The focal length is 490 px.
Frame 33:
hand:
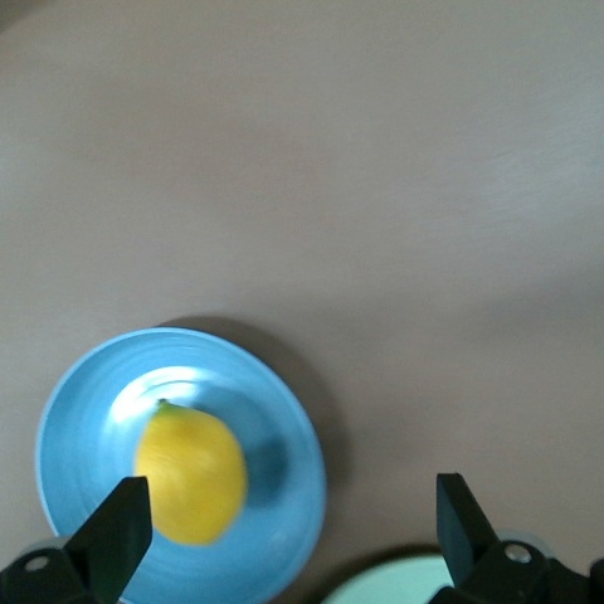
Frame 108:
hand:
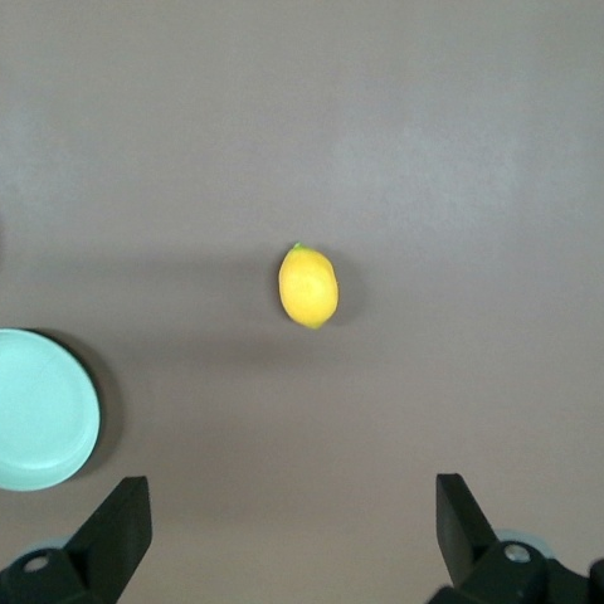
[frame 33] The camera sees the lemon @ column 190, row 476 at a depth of twenty-seven centimetres.
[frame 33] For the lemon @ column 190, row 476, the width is seven centimetres.
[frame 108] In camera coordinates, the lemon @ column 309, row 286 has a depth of forty-nine centimetres.
